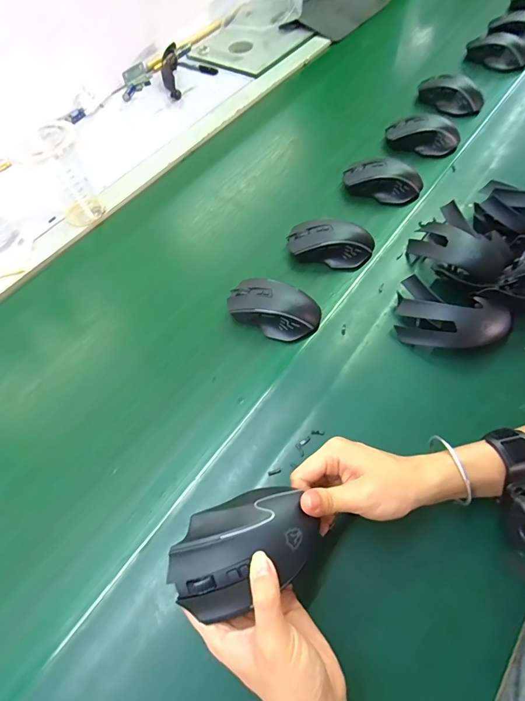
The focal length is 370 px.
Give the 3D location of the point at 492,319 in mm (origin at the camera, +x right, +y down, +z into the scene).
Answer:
(248, -34, 401)

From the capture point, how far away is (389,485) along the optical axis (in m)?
0.294

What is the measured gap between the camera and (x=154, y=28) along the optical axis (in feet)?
2.620

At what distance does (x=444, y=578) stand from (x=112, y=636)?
29.8cm

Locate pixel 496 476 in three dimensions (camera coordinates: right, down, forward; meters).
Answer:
(0.197, 0.106, 0.312)

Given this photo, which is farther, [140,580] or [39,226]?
[39,226]

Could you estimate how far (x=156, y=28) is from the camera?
80.1cm

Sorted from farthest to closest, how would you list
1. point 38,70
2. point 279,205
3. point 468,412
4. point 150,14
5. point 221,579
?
point 150,14
point 38,70
point 279,205
point 468,412
point 221,579

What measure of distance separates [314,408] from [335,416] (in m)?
0.024

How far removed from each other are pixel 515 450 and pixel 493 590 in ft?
0.406

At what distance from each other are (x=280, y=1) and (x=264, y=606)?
1137 mm

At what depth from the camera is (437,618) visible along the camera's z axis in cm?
32.2

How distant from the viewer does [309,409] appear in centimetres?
41.2

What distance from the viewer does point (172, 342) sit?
0.478 metres

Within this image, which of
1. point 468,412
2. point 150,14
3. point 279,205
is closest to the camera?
point 468,412

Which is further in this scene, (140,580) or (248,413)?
(248,413)

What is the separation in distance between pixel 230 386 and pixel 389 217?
36.3 cm

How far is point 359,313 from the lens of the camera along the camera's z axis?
18.38 inches

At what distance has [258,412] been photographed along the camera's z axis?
0.415 meters

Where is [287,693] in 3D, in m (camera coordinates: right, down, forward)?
(0.015, 0.208, 0.226)

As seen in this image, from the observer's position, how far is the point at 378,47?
3.413ft

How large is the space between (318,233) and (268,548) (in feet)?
1.273

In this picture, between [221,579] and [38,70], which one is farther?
[38,70]
